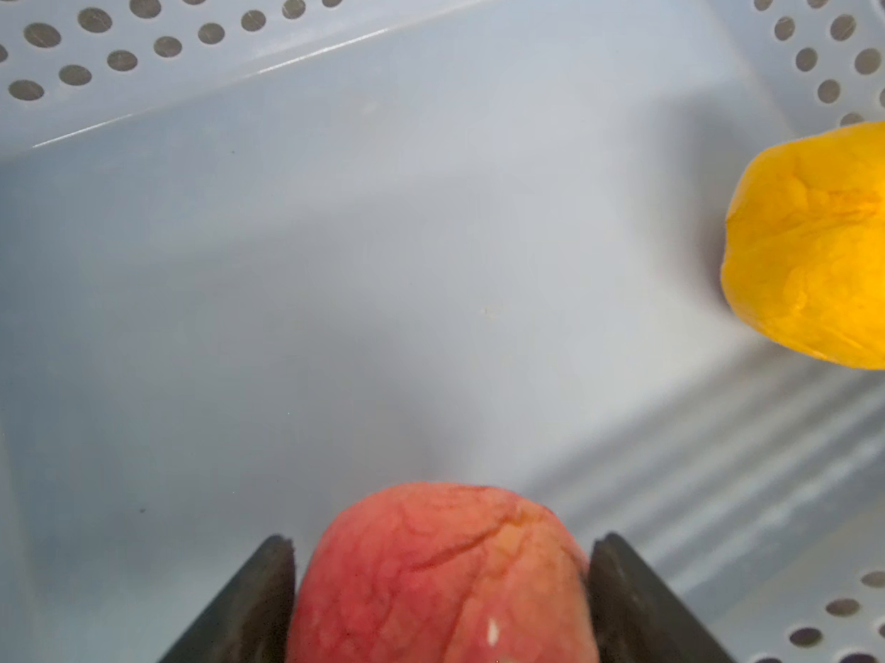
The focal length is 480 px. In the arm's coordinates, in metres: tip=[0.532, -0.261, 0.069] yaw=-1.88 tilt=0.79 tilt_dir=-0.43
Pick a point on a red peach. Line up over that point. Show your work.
Red peach: pixel (441, 613)
Spot straight below the gripper: (440, 554)
Gap right in the image ≈ -0.003 m
Gap up in the image ≈ -0.005 m
Image right, in the arm's axes = (cos(yaw), sin(yaw)) = (cos(-1.88), sin(-1.88)) = (-0.304, -0.953)
Image up, in the arm's axes = (-sin(yaw), cos(yaw)) = (0.953, -0.304)
Move = gap right · image right + gap up · image up = -0.003 · (-0.304, -0.953) + (-0.005) · (0.953, -0.304) = (-0.004, 0.004) m
New position = tip + move = (0.532, -0.261) + (-0.004, 0.004) = (0.528, -0.257) m
Distance to move = √((-0.004)² + 0.004²) = 0.006 m
Already lined up (within 0.02 m)? 0.006 < 0.02, so yes
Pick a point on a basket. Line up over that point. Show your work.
Basket: pixel (257, 161)
Spot straight below the gripper: (440, 554)
Gap right in the image ≈ -0.059 m
Gap up in the image ≈ 0.110 m
Image right, in the arm's axes = (cos(yaw), sin(yaw)) = (cos(-1.88), sin(-1.88)) = (-0.304, -0.953)
Image up, in the arm's axes = (-sin(yaw), cos(yaw)) = (0.953, -0.304)
Move = gap right · image right + gap up · image up = -0.059 · (-0.304, -0.953) + 0.110 · (0.953, -0.304) = (0.123, 0.023) m
New position = tip + move = (0.532, -0.261) + (0.123, 0.023) = (0.655, -0.238) m
Distance to move = √(0.123² + 0.023²) = 0.125 m
Already lined up (within 0.02 m)? 0.125 ≥ 0.02, so no
